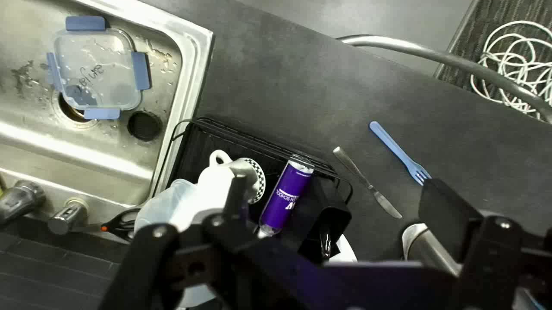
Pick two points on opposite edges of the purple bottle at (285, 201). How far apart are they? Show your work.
Physical size ~ 4.6 cm
Endpoints: (271, 194), (294, 206)
Size in pixels = sqrt((294 - 271)**2 + (206 - 194)**2) = 26 px
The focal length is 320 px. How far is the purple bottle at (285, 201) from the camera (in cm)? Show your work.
Distance = focal length * physical size / size in pixels = 320 * 4.6 / 26 = 56.6 cm
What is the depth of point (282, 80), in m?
0.577
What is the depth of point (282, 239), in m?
0.594
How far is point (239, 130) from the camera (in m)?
0.602
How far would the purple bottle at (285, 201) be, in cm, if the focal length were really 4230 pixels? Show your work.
Distance = focal length * physical size / size in pixels = 4230 * 4.6 / 26 = 748.4 cm
